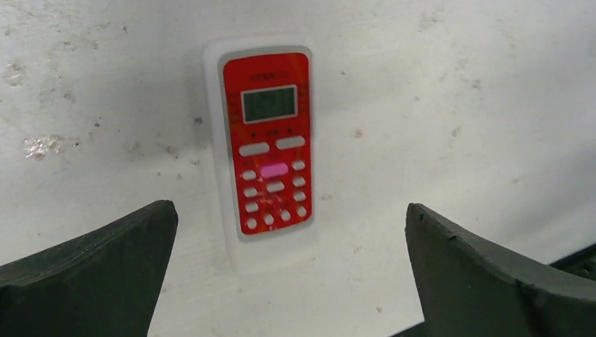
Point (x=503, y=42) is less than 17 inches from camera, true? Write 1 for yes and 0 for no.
1
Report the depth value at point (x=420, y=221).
Depth: 12.9 centimetres.
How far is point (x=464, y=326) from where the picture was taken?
Somewhere near 9.4 centimetres.
